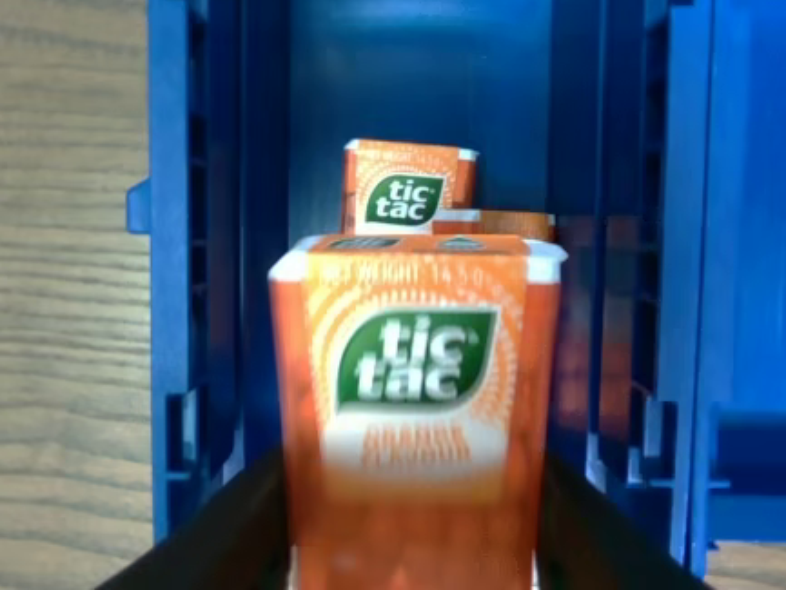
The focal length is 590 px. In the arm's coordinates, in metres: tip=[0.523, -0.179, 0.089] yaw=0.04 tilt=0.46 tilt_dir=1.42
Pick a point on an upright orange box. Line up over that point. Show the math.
Upright orange box: at (418, 373)
Spot straight below the gripper: (402, 482)
Offset right in the picture: about 0.002 m
Offset up in the picture: about 0.021 m
Picture right, in the arm's axes = (cos(yaw), sin(yaw)) = (cos(0.04), sin(0.04)) = (0.999, 0.040)
Picture up, in the arm's axes = (-sin(yaw), cos(yaw)) = (-0.040, 0.999)
Move = offset right * picture right + offset up * picture up = 0.002 * (0.999, 0.040) + 0.021 * (-0.040, 0.999) = (0.001, 0.021) m
Target = tip + move = (0.523, -0.179) + (0.001, 0.021) = (0.524, -0.158) m
Length of the move = sqrt(0.001^2 + 0.021^2) = 0.021 m
Lined up before the move (within 0.02 m)? 0.021 >= 0.02, so no
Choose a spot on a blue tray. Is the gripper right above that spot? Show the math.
Blue tray: at (196, 209)
Spot straight below the gripper: (402, 482)
Offset right in the picture: about -0.038 m
Offset up in the picture: about 0.045 m
Picture right, in the arm's axes = (cos(yaw), sin(yaw)) = (cos(0.04), sin(0.04)) = (0.999, 0.040)
Picture up, in the arm's axes = (-sin(yaw), cos(yaw)) = (-0.040, 0.999)
Move = offset right * picture right + offset up * picture up = -0.038 * (0.999, 0.040) + 0.045 * (-0.040, 0.999) = (-0.040, 0.043) m
Target = tip + move = (0.523, -0.179) + (-0.040, 0.043) = (0.483, -0.136) m
Length of the move = sqrt((-0.040)^2 + 0.043^2) = 0.059 m
Lined up (within 0.02 m)? 0.059 >= 0.02, so no
